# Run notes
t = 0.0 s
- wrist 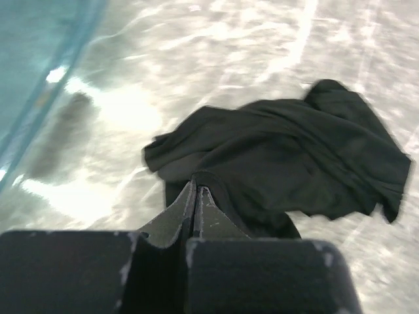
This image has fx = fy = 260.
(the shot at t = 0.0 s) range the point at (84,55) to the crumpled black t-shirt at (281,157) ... 26.1 cm
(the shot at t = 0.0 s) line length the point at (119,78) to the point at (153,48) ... 5.5 cm
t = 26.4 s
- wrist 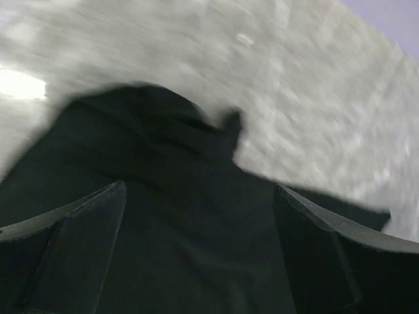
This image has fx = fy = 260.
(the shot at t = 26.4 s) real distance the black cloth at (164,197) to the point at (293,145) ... 17.5 cm
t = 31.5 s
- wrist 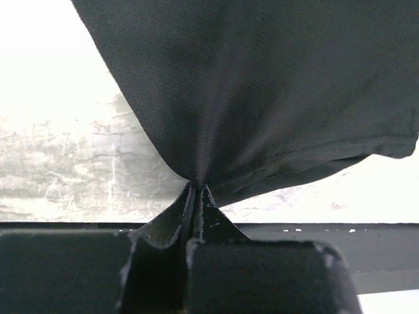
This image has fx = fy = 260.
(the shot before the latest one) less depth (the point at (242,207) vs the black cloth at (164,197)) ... the black cloth at (164,197)
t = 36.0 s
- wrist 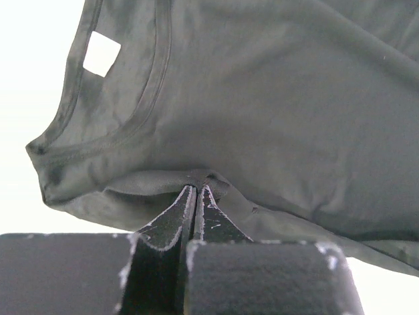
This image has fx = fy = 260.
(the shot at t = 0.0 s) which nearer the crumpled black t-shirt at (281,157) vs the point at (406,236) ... the crumpled black t-shirt at (281,157)
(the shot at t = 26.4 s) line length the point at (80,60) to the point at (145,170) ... 10.6 cm
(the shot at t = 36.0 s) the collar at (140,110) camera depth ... 25.8 cm
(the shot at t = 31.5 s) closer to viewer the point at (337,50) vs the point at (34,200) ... the point at (337,50)
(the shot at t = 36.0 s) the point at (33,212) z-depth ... 25.5 cm
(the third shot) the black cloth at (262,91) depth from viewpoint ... 12.2 cm
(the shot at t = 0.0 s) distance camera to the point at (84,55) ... 28.8 cm
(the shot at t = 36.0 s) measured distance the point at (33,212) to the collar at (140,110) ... 14.6 cm
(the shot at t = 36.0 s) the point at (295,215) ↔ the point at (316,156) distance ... 8.0 cm
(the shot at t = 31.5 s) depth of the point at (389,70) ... 12.6 cm
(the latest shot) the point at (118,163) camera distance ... 26.4 cm
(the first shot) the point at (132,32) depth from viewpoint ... 29.9 cm
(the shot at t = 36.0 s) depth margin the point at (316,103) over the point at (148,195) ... 5.5 cm
